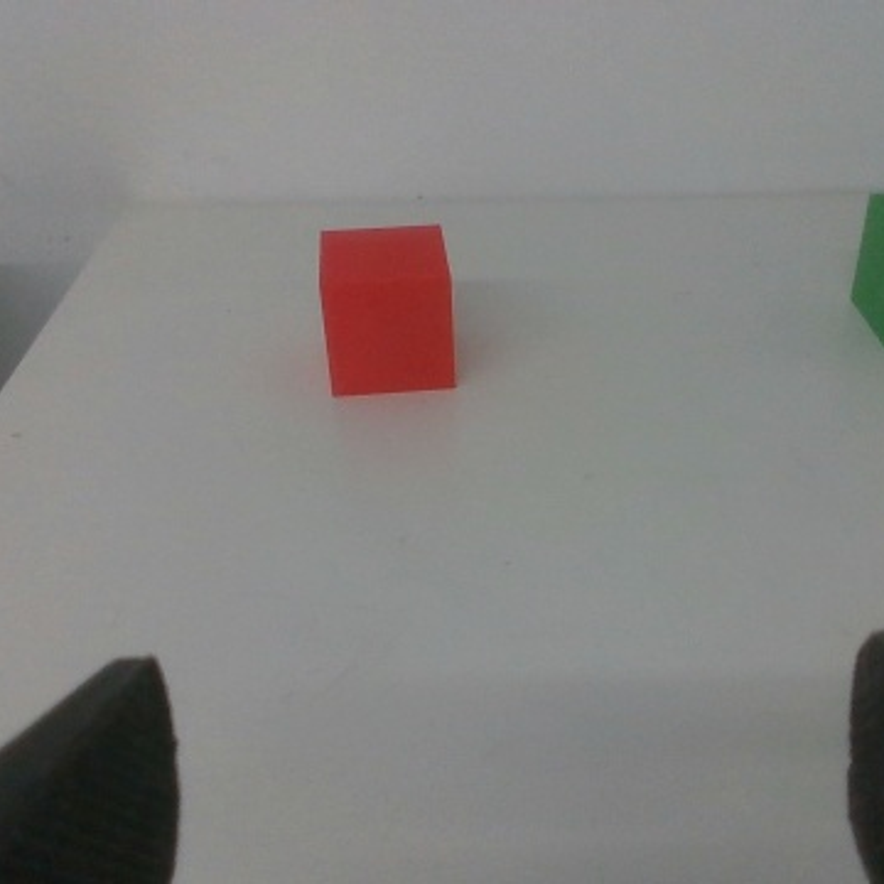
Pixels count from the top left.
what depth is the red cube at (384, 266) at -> That's 44.0cm.
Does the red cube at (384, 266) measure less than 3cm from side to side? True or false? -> False.
